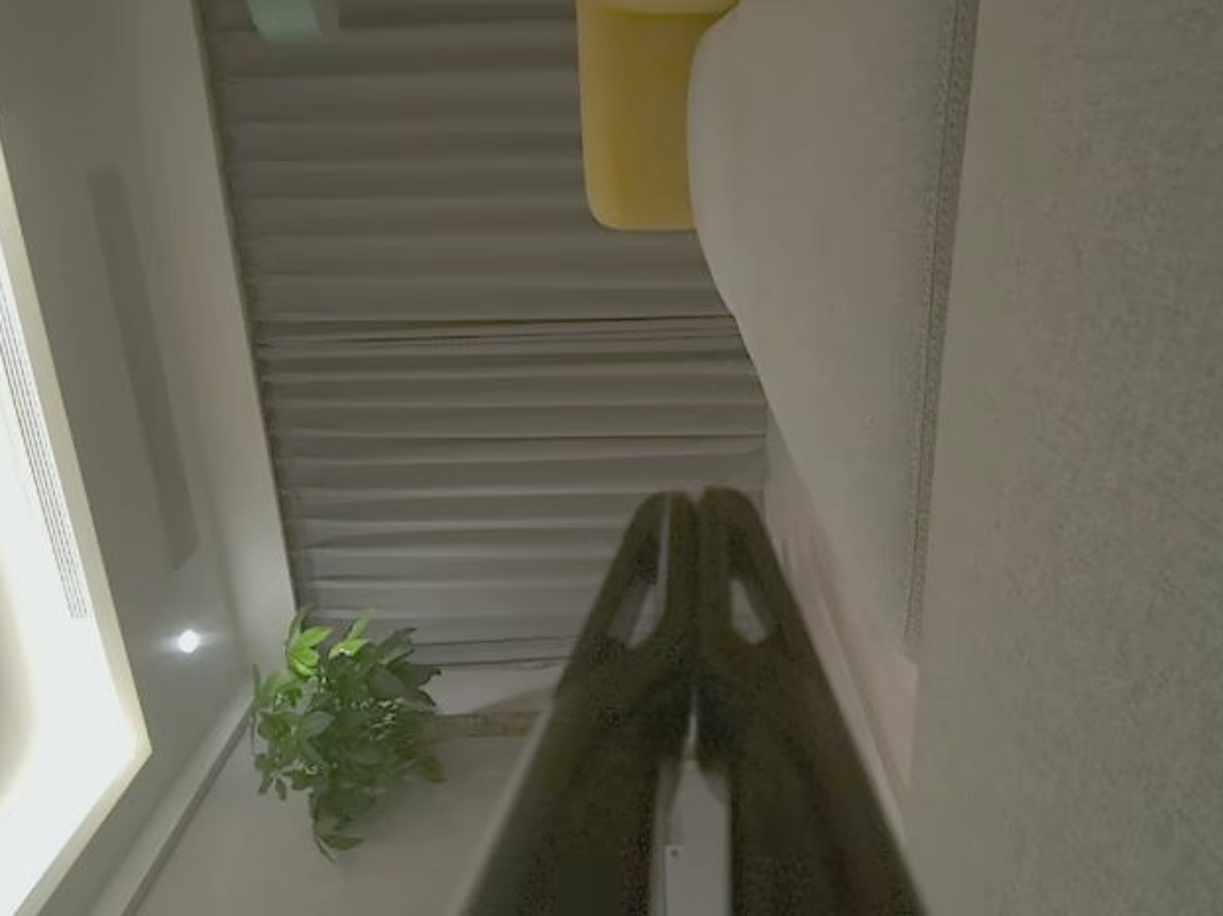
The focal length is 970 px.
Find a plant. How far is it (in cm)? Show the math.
Location: (339, 716)
Endpoints: (253, 740), (424, 730)
Apparent size = sqrt((424 - 253)^2 + (740 - 730)^2) = 171 px
True size: about 57.9 cm
Depth = focal length * true size / apparent size = 970 * 57.9 / 171 = 328.4 cm
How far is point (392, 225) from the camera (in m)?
3.55
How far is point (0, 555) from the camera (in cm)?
292.6
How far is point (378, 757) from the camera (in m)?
3.35
